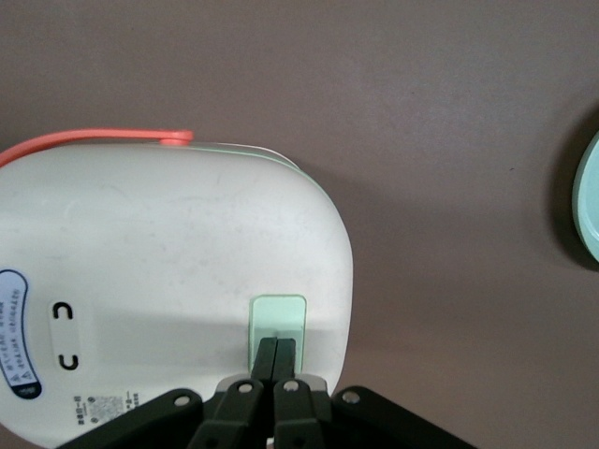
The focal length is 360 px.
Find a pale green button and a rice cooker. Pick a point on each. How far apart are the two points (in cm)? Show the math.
Pale green button: at (278, 319), depth ≈ 16.5 cm
Rice cooker: at (169, 282), depth ≈ 15.5 cm
Gap in the image plane ≈ 5.0 cm
Depth gap = 16.5 − 15.5 = 1.0 cm
Total distance = √(gap in the image plane² + depth gap²) = √(5.0² + 1.0²) = 5.1 cm
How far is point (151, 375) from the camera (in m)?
0.166
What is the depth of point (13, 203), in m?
0.146
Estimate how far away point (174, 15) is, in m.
0.291
